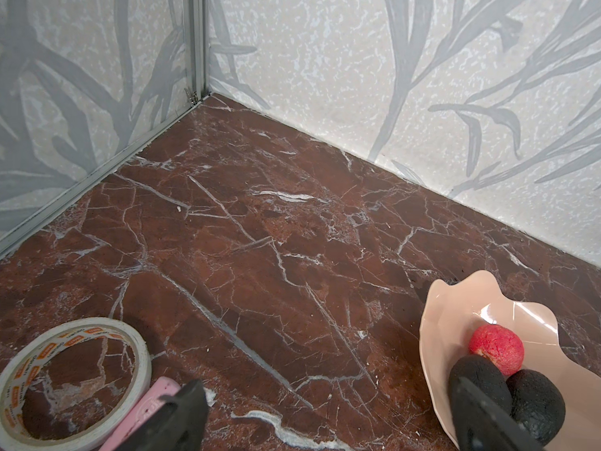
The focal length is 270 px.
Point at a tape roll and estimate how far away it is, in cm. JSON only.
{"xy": [8, 431], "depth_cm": 18.2}
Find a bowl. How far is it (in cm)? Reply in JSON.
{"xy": [467, 304], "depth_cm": 37.2}
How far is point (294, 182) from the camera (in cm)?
46.3
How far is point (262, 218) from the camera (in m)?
0.393
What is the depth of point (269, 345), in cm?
29.3
